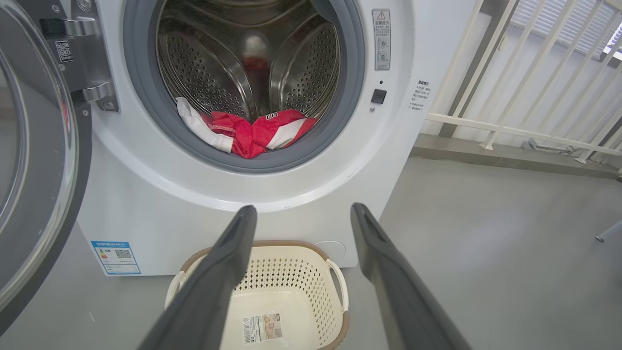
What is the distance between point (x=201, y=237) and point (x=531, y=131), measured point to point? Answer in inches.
78.1 inches.
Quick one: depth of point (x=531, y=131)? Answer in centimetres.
147.6 centimetres.
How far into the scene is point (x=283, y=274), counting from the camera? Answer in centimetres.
55.7 centimetres.
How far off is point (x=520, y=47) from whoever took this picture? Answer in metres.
1.187 metres.
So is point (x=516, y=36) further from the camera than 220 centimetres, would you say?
No.
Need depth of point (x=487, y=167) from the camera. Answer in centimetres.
160.4 centimetres.
